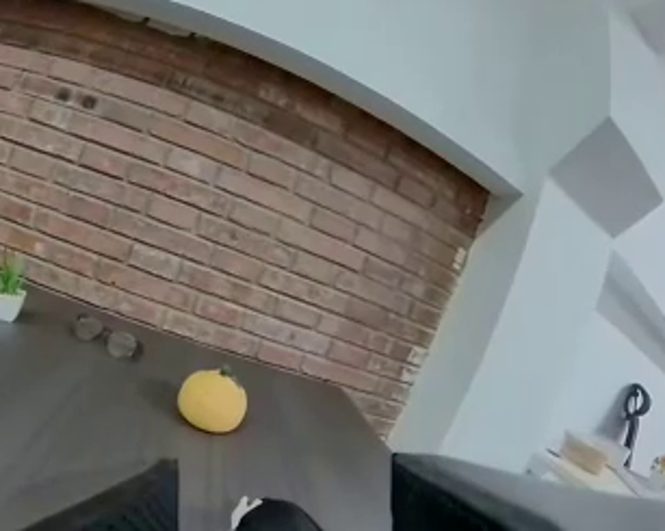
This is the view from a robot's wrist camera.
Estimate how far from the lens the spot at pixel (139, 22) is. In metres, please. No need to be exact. 0.61 metres
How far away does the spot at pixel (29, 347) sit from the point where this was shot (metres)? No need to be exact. 0.35 metres
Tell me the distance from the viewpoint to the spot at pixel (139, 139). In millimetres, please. 640 millimetres
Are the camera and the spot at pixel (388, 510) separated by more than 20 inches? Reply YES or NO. NO
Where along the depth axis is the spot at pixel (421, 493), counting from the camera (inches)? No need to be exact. 3 inches
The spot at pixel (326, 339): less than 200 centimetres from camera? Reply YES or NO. YES
